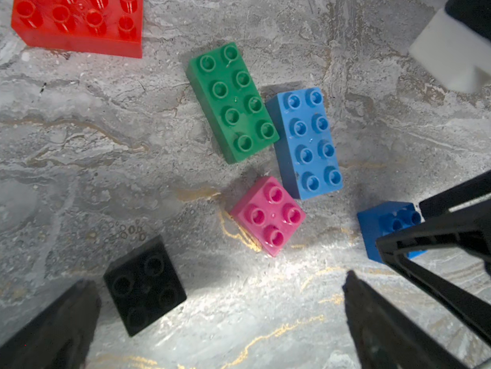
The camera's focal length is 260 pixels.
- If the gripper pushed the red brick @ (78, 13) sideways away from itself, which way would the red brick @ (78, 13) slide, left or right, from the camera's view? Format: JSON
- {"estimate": "left"}
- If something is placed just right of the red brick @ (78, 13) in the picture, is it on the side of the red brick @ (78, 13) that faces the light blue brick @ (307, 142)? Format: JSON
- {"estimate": "yes"}
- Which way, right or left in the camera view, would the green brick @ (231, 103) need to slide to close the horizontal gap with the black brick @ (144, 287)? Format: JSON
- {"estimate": "left"}
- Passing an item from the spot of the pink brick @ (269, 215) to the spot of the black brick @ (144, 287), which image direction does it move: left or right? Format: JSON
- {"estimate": "left"}
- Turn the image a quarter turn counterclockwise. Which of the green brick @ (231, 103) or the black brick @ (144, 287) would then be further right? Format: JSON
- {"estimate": "the black brick"}
